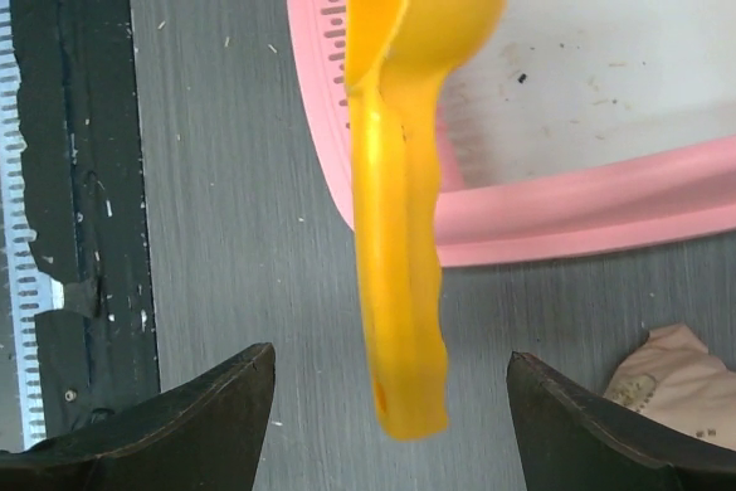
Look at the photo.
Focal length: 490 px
A card covers exactly one half of the image, left or right. Which half must it be if the part of the litter box located at <610, 125> is showing?

left

Reading the photo left to right like a line of English text, do you come to the litter box located at <610, 125> after or before the photo's centre?

after

